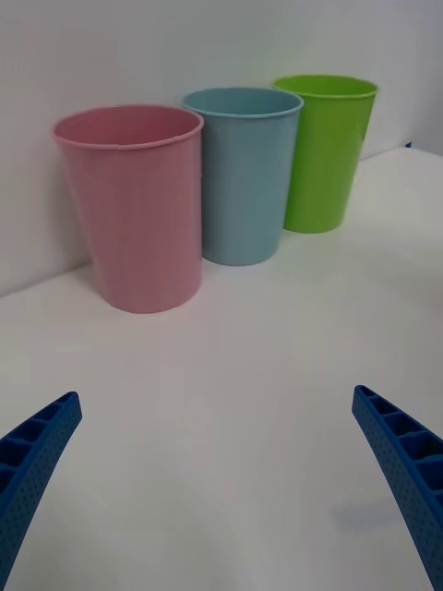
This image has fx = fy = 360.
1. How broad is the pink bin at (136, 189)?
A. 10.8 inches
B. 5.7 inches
B.
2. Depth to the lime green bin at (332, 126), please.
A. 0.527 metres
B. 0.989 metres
A.
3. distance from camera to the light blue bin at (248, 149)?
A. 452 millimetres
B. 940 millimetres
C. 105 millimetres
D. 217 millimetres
A.
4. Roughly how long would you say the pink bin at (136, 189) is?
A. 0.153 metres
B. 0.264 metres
B.
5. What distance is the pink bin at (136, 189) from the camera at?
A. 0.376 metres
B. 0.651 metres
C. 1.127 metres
A.
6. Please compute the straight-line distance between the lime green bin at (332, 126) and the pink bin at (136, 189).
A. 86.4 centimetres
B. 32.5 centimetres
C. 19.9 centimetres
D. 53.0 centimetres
B.
